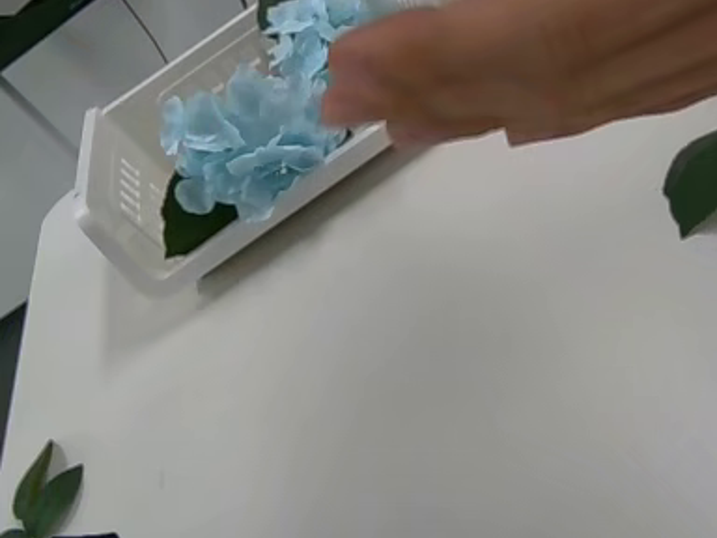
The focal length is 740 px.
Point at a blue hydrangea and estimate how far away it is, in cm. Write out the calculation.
Pixel: (247, 146)
Edges: (239, 67), (321, 162)
Size in the image = √((321 - 239)² + (162 - 67)²) = 125 px
Actual size ≈ 10.2 cm
Distance = focal length × actual size / size in the image = 740 × 10.2 / 125 = 60.4 cm
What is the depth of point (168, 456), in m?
0.515
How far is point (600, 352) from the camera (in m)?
0.407
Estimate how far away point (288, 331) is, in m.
0.553
